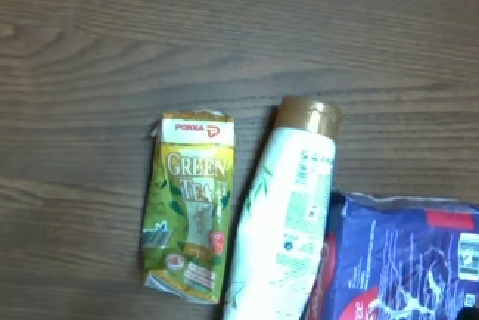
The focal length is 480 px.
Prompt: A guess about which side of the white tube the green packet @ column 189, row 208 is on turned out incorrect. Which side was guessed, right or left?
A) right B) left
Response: A)

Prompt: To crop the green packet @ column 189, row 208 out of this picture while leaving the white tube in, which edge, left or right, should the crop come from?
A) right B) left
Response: B)

